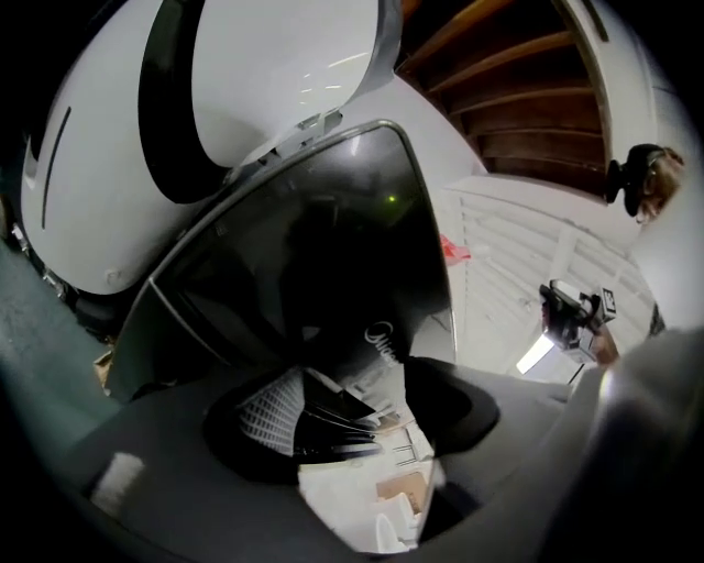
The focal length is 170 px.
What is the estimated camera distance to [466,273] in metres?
2.843

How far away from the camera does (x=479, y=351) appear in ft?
11.281

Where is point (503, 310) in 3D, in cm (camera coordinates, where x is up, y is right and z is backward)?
(-51.6, 245.5, -217.4)

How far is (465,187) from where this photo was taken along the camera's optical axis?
5.273 feet

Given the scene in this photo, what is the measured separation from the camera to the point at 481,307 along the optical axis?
2.809 metres

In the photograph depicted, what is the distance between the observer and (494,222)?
5.578ft

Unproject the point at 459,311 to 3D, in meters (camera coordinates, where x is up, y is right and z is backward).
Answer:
(-0.828, 2.681, -3.800)

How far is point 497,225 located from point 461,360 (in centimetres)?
516.7

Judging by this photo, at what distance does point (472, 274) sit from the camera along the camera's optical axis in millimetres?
2689

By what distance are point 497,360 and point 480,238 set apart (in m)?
2.718

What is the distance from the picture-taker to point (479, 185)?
1404mm

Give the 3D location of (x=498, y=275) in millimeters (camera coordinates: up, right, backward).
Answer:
(61, 2158, -2022)

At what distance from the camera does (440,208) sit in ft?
8.826

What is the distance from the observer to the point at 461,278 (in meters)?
3.116

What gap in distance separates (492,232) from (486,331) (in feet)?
7.311
